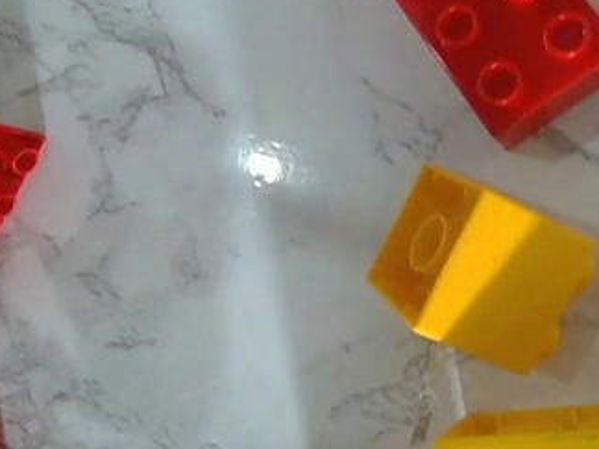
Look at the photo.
What's the depth of point (448, 285) in this frame (cm)?
Close to 14.2 cm.
Looking at this photo, what's the depth of point (78, 39) (cm)?
I'd say 22.8 cm.
From the camera, how far is the yellow brick at pixel (481, 266) (cm)?
I'd estimate 14.3 cm.
